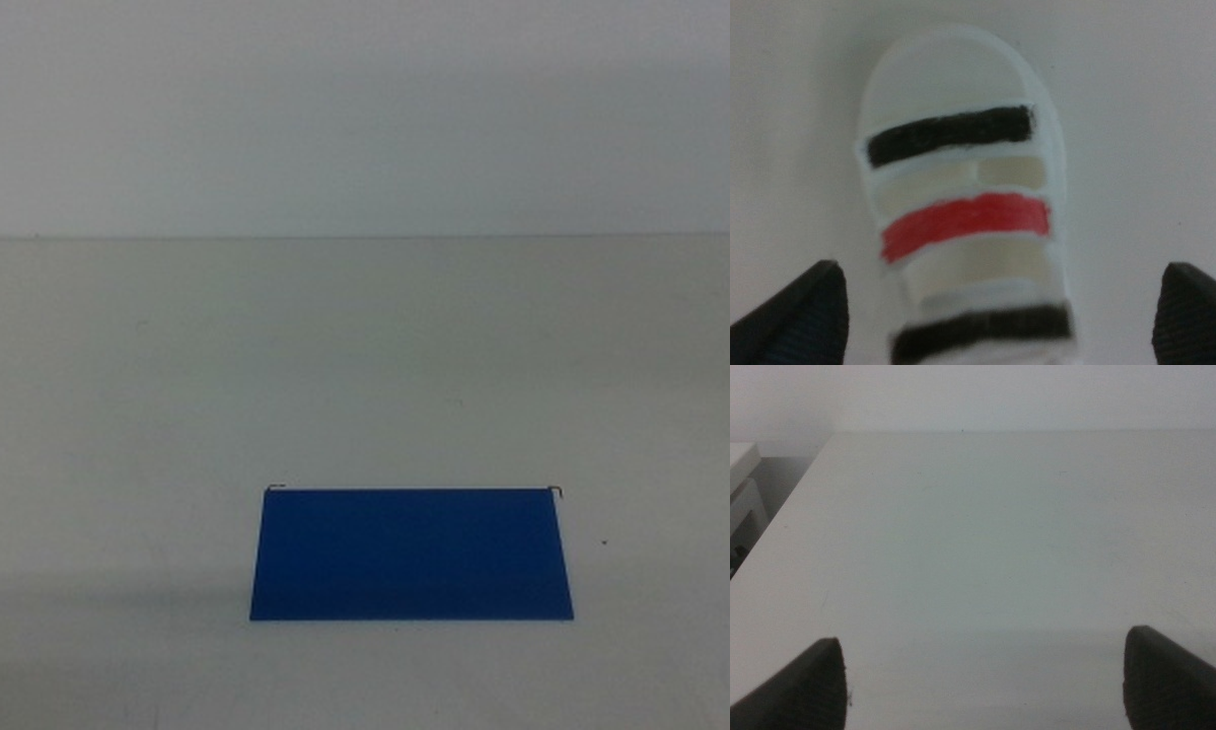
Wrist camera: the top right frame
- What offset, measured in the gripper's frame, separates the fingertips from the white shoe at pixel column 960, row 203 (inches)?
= 0.4 left, 0.9 up and 0.1 forward
